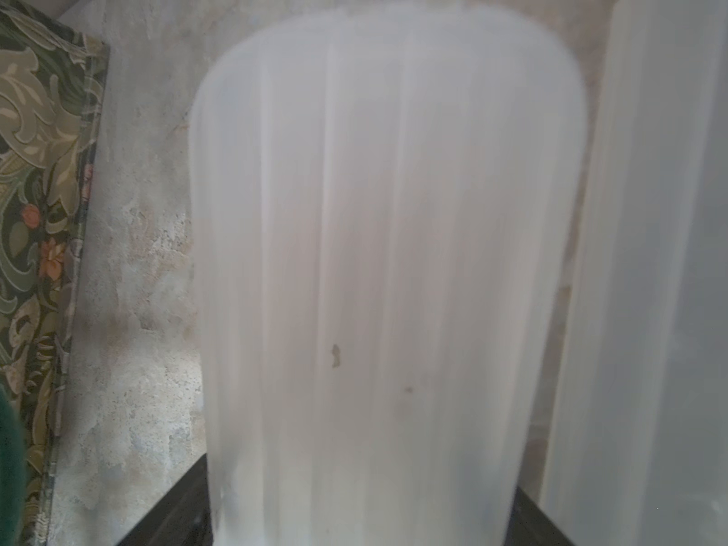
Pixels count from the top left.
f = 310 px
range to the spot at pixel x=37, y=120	16.0 centimetres.
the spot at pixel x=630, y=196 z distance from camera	8.7 centimetres.
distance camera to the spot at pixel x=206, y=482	7.8 centimetres.
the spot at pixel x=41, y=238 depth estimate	16.4 centimetres.
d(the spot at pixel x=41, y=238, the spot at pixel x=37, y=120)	6.1 centimetres.
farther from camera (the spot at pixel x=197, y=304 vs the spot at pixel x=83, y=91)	The spot at pixel x=83, y=91.
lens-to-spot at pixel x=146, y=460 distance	16.4 centimetres.
